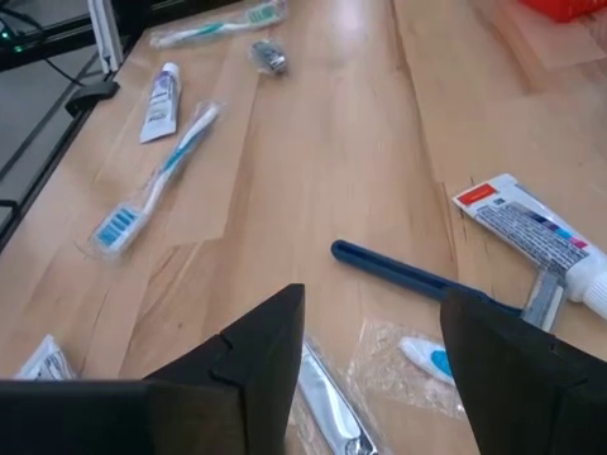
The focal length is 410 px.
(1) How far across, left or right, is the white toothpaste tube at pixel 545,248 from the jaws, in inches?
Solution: 3.2 to the right
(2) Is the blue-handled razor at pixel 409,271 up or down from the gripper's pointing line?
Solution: down
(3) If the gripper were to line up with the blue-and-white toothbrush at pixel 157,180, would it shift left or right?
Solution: left
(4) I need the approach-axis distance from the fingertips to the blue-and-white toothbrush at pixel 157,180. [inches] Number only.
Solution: 8.2
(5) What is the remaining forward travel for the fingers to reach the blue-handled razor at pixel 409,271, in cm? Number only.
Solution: 9.0
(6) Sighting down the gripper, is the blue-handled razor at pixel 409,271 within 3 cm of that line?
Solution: Nope
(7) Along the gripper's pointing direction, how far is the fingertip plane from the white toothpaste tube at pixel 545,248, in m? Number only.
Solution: 0.074
